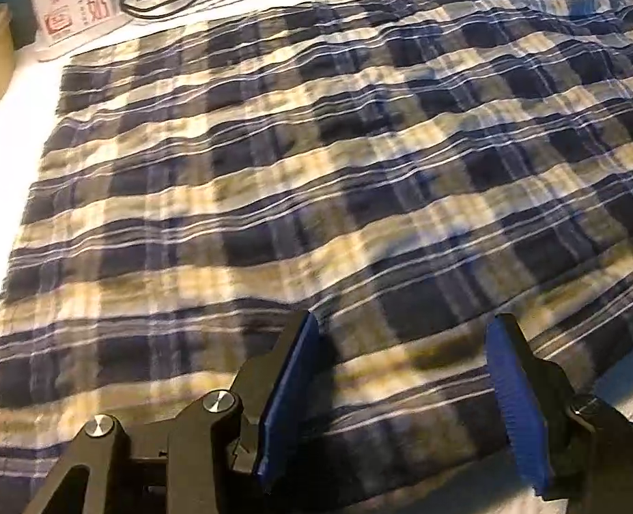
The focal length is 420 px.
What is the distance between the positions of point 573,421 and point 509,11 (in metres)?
0.23

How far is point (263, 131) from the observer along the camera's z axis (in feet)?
0.57

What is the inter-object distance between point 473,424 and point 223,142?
0.14 meters

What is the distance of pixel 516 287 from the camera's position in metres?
0.12

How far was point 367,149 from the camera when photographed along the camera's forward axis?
160 millimetres

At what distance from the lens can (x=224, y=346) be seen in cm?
12.4

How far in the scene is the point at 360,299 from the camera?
12.7cm

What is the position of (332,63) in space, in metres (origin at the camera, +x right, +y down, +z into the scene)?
(0.005, -0.094, 0.189)

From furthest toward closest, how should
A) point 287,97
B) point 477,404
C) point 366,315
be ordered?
point 287,97 > point 366,315 > point 477,404

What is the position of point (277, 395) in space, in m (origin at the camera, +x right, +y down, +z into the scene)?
(-0.009, 0.030, 0.087)

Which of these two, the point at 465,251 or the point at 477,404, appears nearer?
the point at 477,404

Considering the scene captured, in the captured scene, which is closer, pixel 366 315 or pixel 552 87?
pixel 366 315

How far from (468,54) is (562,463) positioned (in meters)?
0.19

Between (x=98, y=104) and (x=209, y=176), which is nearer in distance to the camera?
(x=209, y=176)

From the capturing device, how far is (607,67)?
0.17 m

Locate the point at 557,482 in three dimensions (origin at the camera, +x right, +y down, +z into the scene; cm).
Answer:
(4.0, 4.2, 5.8)

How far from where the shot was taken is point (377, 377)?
0.12 m

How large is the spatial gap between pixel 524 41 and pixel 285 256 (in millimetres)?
172

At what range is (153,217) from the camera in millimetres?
154

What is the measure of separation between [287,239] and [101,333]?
0.240 ft

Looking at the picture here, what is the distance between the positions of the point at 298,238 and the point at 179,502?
0.10m

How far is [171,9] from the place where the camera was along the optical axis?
10.93 inches

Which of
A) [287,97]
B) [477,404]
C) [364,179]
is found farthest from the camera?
[287,97]
